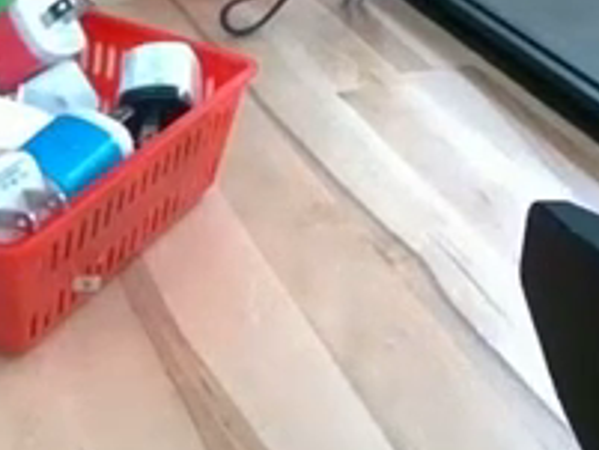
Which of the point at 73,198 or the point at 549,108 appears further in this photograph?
the point at 549,108

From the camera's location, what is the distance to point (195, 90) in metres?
0.36

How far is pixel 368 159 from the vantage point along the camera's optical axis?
1.445ft

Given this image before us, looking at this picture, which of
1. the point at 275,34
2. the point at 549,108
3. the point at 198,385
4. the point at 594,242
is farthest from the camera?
the point at 275,34

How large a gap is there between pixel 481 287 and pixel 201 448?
0.428 feet

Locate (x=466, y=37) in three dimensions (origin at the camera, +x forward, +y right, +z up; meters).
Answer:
(0.554, 0.093, 0.107)

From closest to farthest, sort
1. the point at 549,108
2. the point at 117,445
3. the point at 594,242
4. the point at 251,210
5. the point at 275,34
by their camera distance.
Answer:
the point at 594,242 → the point at 117,445 → the point at 251,210 → the point at 549,108 → the point at 275,34

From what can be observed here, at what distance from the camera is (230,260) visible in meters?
0.37

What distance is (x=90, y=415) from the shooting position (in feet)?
0.99

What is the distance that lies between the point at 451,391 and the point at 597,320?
239 millimetres

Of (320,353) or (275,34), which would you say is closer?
(320,353)

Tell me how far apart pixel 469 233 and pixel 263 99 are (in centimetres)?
12.8

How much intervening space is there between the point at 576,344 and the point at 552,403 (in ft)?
0.79

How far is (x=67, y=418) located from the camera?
30.1 centimetres

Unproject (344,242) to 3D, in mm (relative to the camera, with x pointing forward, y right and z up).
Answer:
(389, 16, -6)

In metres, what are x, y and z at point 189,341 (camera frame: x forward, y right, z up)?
(0.335, -0.038, -0.039)

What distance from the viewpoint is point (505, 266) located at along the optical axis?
38.8cm

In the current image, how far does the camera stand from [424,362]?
0.34m

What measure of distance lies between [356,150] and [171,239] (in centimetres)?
11.0

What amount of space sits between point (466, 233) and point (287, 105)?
11.9cm

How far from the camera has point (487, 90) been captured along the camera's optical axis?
0.51m

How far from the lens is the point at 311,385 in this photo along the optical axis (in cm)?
32.6

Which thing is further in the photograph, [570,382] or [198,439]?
[198,439]
